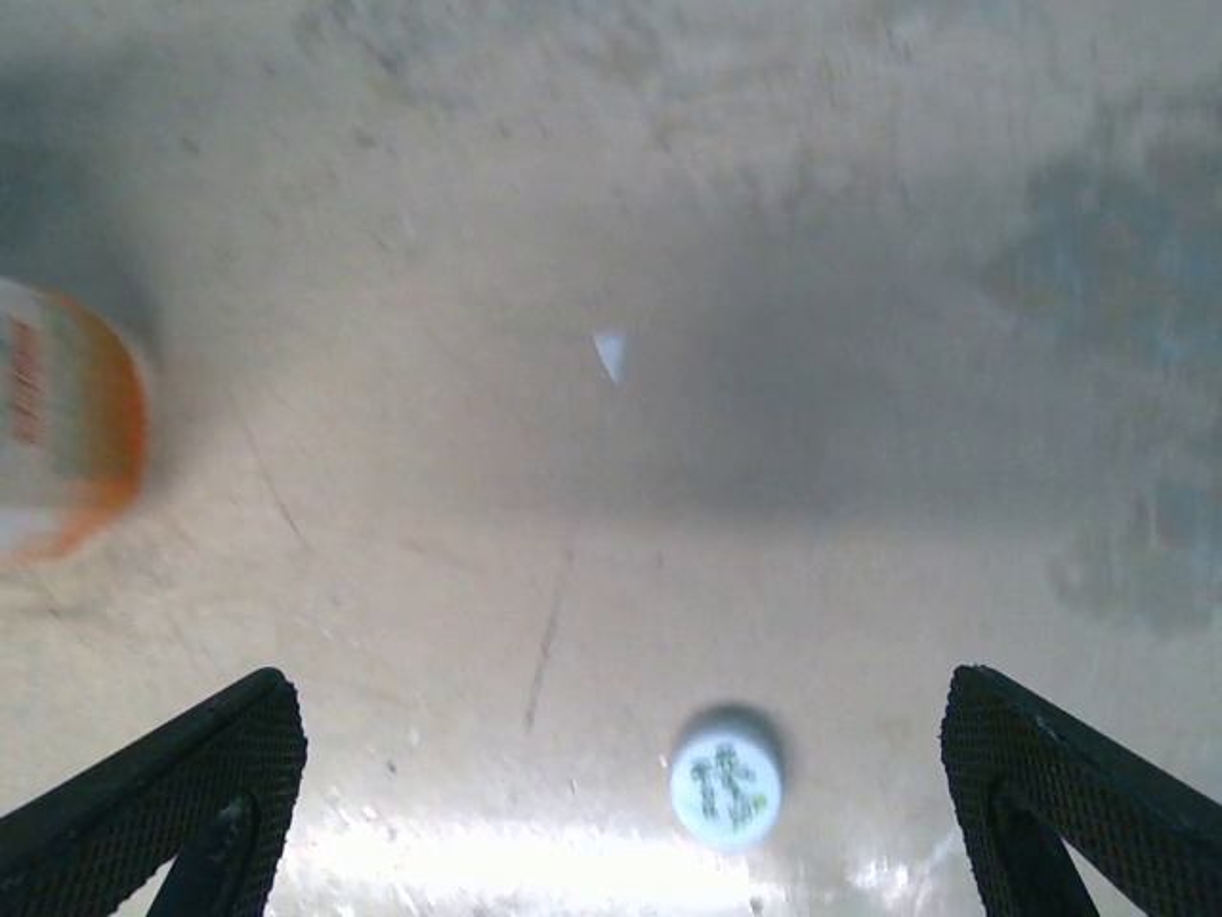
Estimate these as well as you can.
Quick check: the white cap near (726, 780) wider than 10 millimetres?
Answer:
yes
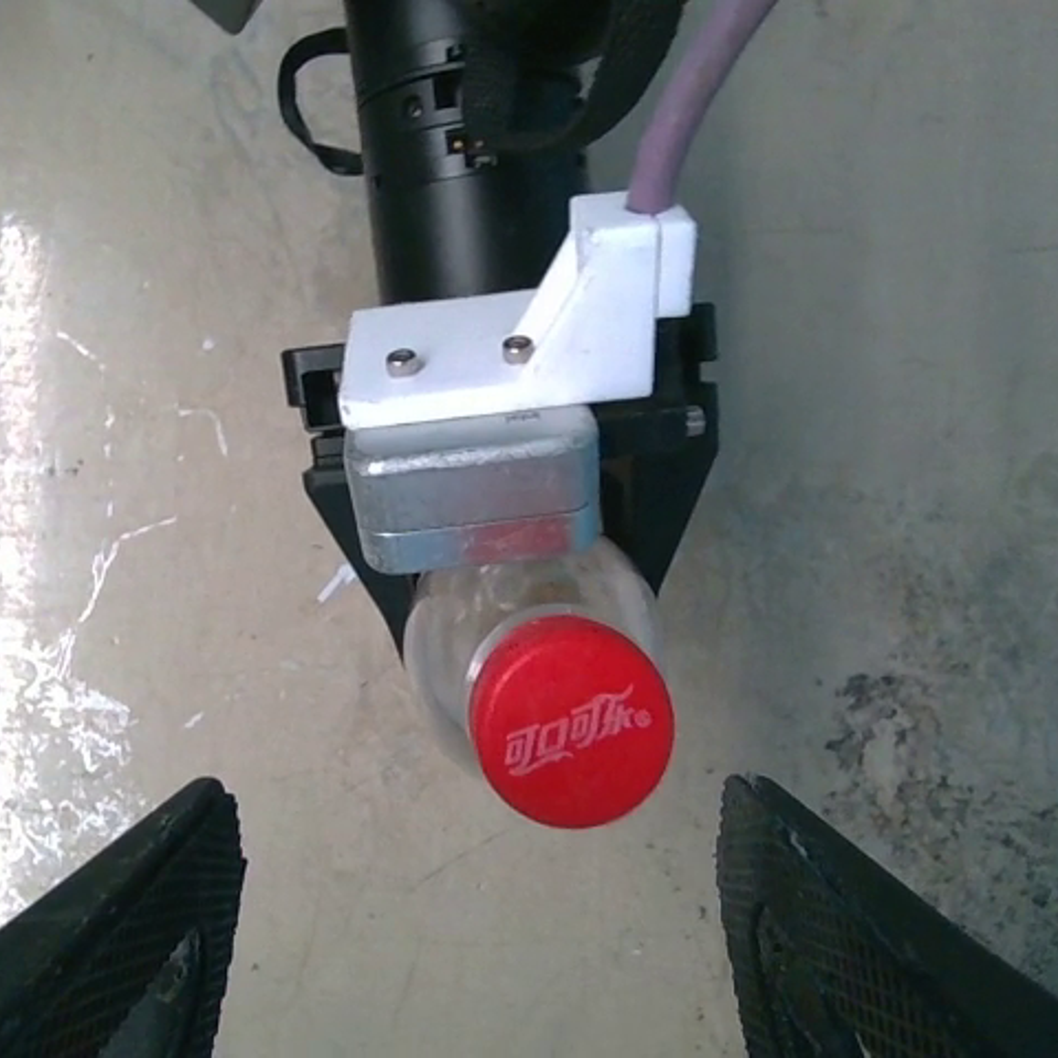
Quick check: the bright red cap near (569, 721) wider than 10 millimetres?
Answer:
yes
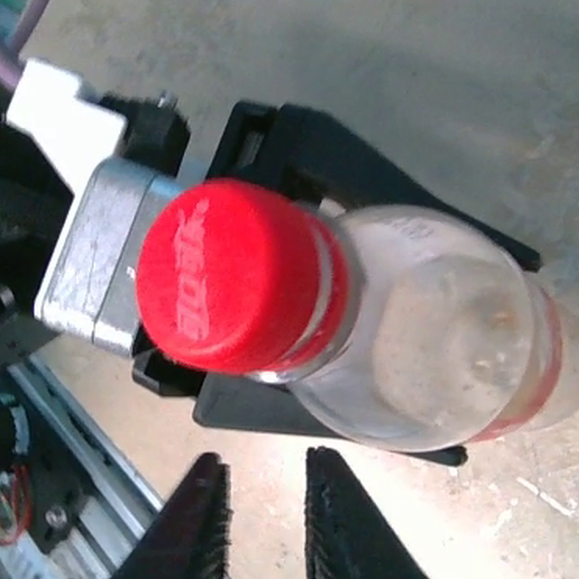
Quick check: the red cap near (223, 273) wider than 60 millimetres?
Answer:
no
